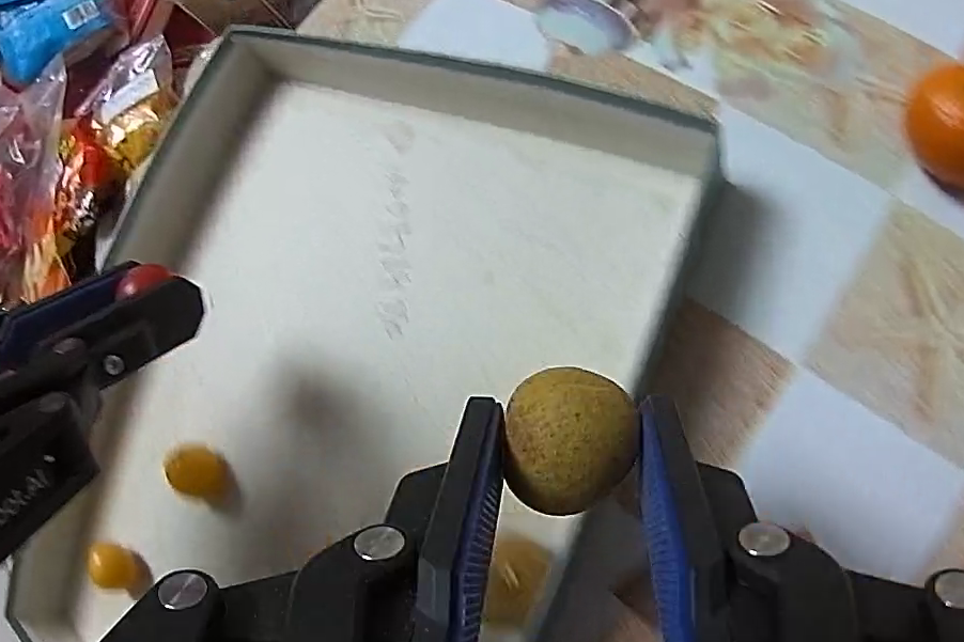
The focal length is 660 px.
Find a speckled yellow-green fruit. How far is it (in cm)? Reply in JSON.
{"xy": [573, 432], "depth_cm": 10.5}
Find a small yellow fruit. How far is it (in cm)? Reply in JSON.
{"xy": [193, 470], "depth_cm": 19.5}
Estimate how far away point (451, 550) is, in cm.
7.4
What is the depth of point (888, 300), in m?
0.18
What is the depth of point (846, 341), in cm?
18.1
